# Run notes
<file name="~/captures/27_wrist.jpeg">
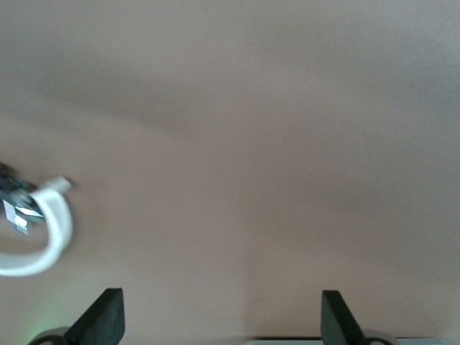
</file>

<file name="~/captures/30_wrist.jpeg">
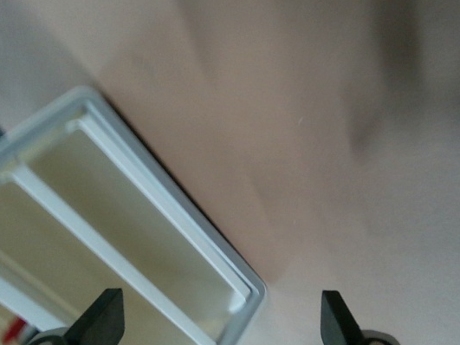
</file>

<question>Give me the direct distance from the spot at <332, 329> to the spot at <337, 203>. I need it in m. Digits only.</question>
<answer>0.095</answer>
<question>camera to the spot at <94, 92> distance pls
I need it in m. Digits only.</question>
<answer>0.297</answer>
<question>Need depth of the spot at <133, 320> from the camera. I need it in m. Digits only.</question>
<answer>0.417</answer>
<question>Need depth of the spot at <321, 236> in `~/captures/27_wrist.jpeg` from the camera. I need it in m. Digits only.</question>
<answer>0.370</answer>
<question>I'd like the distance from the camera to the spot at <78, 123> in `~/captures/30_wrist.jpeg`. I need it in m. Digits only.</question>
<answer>0.291</answer>
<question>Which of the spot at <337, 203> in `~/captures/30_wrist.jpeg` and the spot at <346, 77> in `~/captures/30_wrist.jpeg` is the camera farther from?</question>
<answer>spot at <337, 203> in `~/captures/30_wrist.jpeg`</answer>
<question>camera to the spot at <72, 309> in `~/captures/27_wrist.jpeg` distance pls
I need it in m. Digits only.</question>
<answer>0.461</answer>
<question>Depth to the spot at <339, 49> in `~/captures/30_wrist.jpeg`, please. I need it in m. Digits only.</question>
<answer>0.139</answer>
